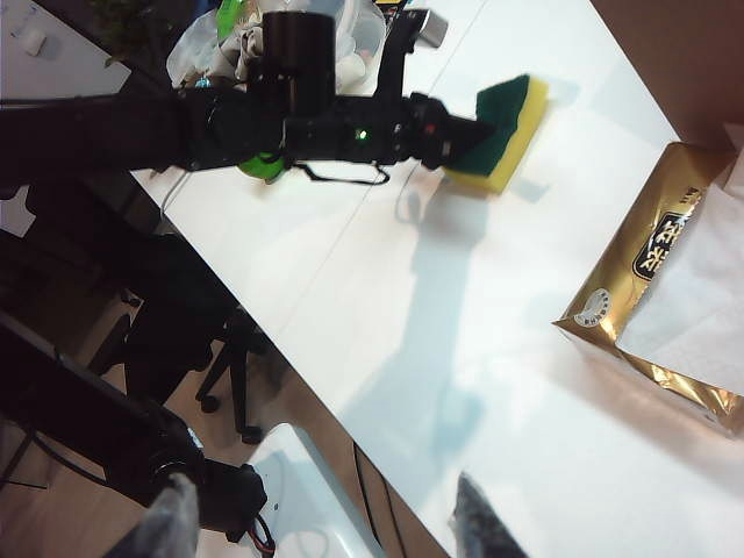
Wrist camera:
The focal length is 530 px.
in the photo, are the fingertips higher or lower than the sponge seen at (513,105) lower
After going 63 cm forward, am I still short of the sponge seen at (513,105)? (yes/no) no
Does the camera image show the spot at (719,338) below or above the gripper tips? above
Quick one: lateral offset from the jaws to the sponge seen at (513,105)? 12.2 cm right
